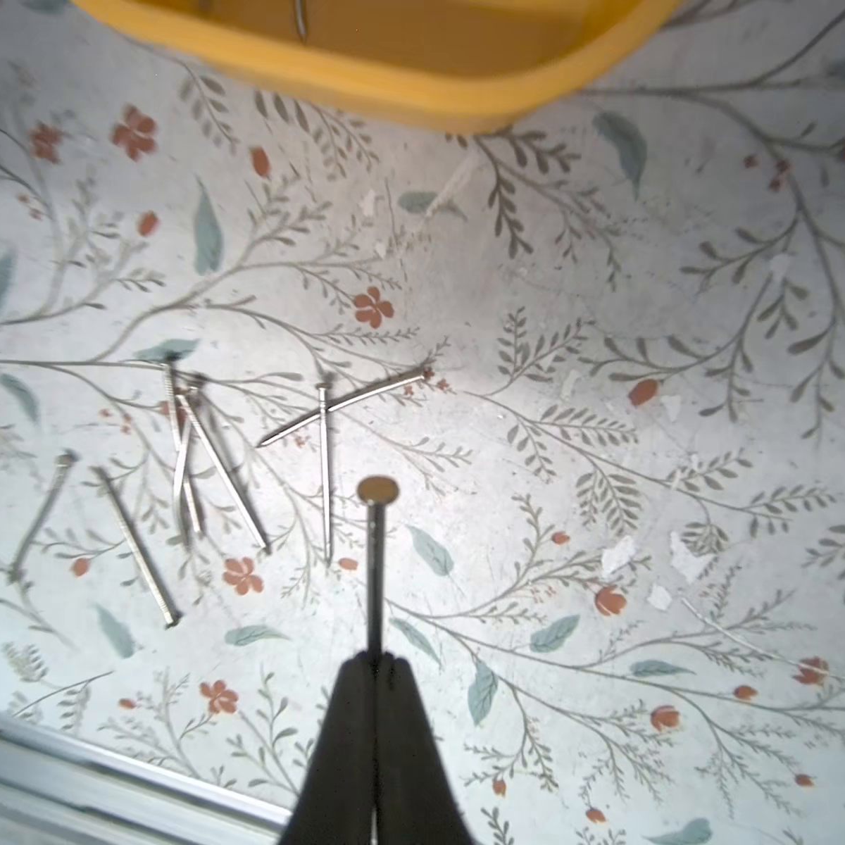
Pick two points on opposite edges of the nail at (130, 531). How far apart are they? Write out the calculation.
Physical size ≈ 7.5 cm
Edges: (100, 467), (174, 625)
Apparent size = √((174 − 100)² + (625 − 467)²) = 174 px
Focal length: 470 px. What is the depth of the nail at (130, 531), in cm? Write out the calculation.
Depth = focal length × physical size ÷ apparent size = 470 × 7.5 ÷ 174 = 20.3 cm
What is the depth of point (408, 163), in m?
0.164
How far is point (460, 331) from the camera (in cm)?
17.4
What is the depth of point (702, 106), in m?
0.150
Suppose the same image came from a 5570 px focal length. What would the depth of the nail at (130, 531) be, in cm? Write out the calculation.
Depth = focal length × physical size ÷ apparent size = 5570 × 7.5 ÷ 174 = 240.1 cm
